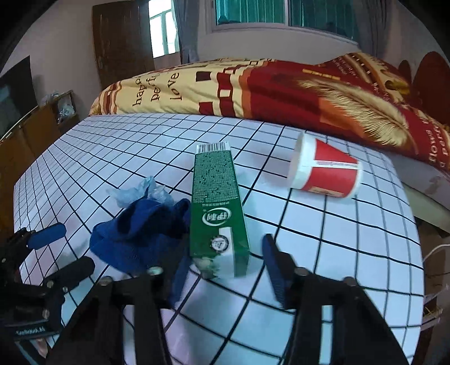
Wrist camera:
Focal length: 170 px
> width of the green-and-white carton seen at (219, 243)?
3.5 centimetres
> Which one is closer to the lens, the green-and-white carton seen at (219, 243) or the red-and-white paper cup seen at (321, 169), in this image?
The green-and-white carton
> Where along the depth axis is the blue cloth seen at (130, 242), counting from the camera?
11.0 centimetres
